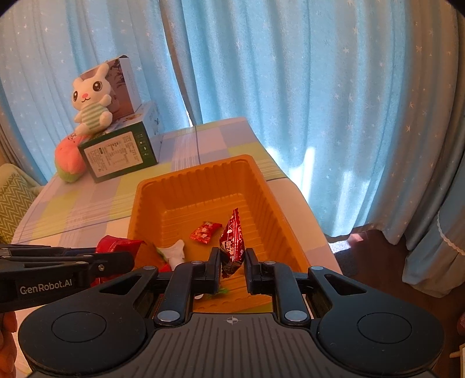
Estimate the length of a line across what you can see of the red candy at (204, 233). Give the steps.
Real size ≈ 4.0 cm
Edge pixels: (197, 241), (215, 223)
Apparent size = √((215 - 197)² + (241 - 223)²) = 25 px
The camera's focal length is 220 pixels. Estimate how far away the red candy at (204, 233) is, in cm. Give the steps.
Depth = focal length × real size / apparent size = 220 × 4.0 / 25 = 35.2 cm
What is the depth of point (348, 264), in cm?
102.7
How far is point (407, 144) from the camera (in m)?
0.722
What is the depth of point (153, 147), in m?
0.537
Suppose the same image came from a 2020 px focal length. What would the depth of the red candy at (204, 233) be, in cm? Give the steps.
Depth = focal length × real size / apparent size = 2020 × 4.0 / 25 = 323.2 cm
